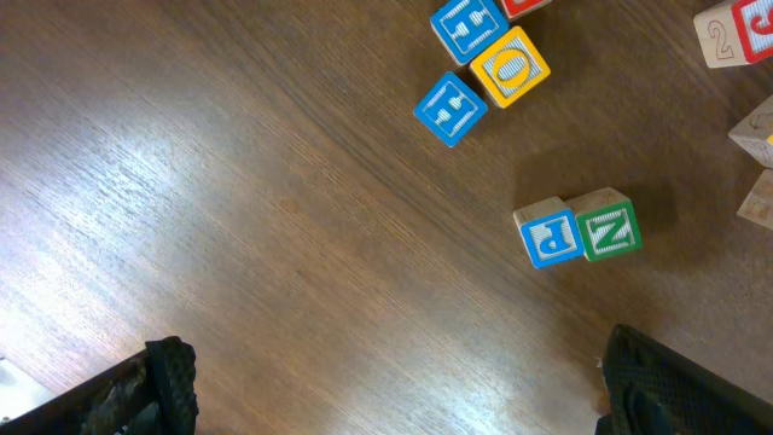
For someone standing in front of the camera and facing it, is the yellow-faced cube at column 509, row 67 to their right or left? Return JSON.
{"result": "left"}
Suppose the planner flips the frame vertically. Which side, right or left, holds the plain wooden cube at column 753, row 132? Return JSON.
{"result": "right"}
Should someone push the blue-faced wooden letter cube at column 546, row 222 leftward, as the camera sees it, to bring it within the gripper's reach? Return JSON.
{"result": "yes"}
After a horizontal flip of the picture, which one should I tell a viewer is the leftmost, the blue-faced wooden letter cube at column 546, row 222 or the plain wooden cube at column 753, row 132? Return JSON.
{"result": "the plain wooden cube"}
To centre the green-faced wooden cube at column 602, row 209 in the frame, would a right or left pan of the camera help? Return JSON.
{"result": "right"}
